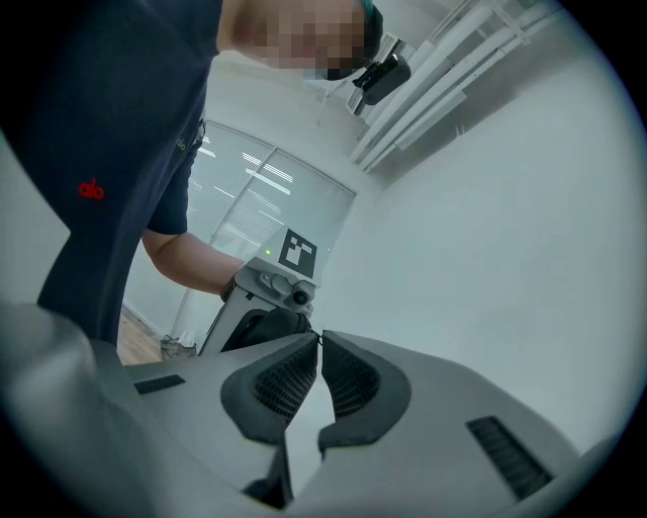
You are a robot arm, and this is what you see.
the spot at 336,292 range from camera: 152.4 centimeters.
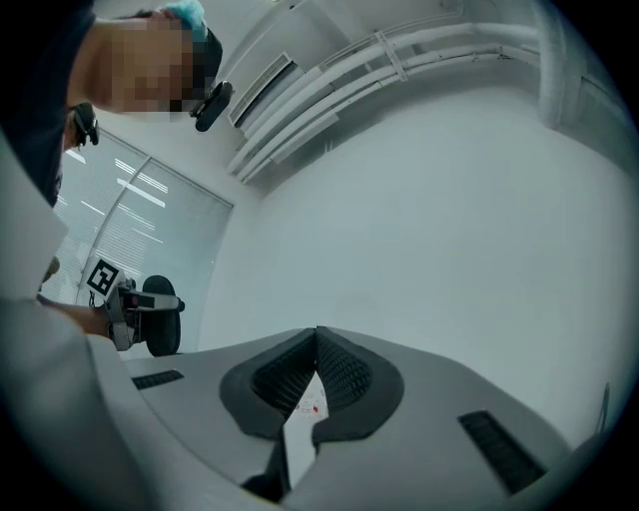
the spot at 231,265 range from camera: 144.2 centimeters.
